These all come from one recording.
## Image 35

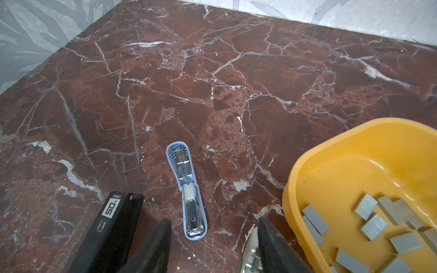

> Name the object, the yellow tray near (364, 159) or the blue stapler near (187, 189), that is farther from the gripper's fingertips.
The yellow tray
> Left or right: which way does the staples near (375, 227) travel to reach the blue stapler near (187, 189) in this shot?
Left
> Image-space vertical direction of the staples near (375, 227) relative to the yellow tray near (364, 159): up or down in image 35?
Down
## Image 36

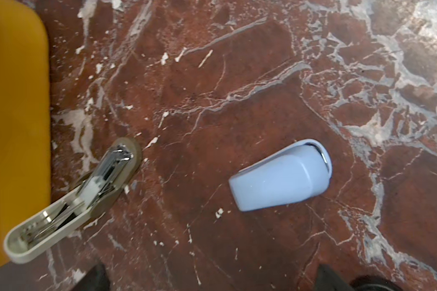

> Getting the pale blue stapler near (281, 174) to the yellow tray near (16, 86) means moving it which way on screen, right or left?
Left
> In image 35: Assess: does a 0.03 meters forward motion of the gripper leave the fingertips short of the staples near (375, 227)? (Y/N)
Y
